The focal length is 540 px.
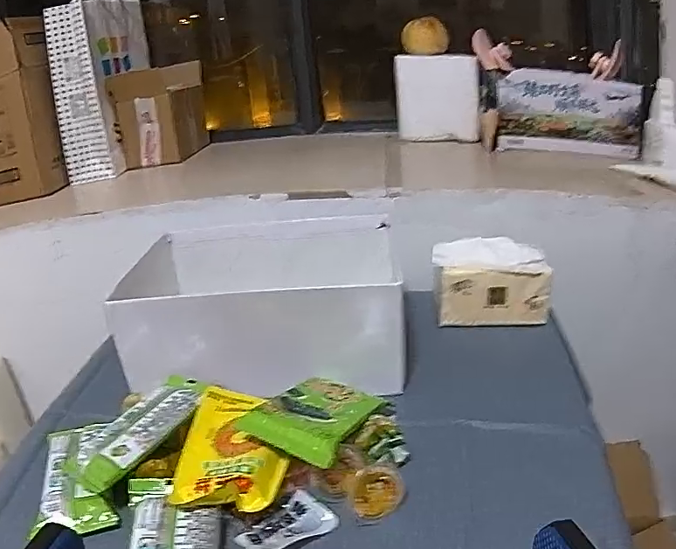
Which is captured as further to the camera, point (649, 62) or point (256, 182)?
point (649, 62)

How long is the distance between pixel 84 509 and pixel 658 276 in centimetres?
82.4

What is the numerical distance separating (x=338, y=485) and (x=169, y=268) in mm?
392

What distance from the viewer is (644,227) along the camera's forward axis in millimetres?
712

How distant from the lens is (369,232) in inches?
26.03

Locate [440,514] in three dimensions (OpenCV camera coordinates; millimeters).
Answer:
(80, 178, 372)

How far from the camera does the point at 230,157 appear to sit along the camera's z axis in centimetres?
107.1

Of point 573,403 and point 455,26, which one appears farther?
point 455,26

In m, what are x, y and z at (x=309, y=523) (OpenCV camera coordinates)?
(-0.020, 0.184, 0.368)

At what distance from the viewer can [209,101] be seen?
4.142ft

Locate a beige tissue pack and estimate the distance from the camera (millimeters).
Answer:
(493, 293), 608 millimeters

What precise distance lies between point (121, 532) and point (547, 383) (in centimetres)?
43.0

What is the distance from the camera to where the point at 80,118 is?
0.984 meters

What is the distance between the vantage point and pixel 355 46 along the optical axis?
3.890 feet

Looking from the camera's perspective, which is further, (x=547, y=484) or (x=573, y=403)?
(x=573, y=403)

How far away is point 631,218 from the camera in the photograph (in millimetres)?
710

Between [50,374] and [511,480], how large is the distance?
879 mm

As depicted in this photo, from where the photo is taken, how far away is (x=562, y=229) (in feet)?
2.392
